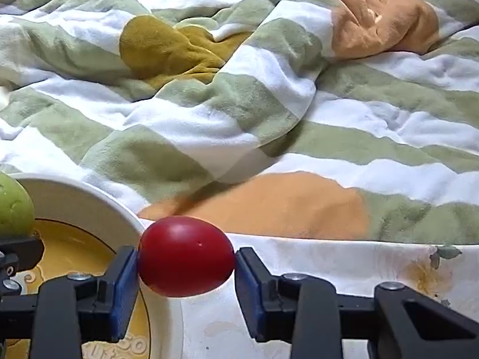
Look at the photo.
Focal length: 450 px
Give your best guess for how wide the red fruit is. Measure in millimeters.
30

How far is the red fruit from me, looking through this camera (millimeters)?
132

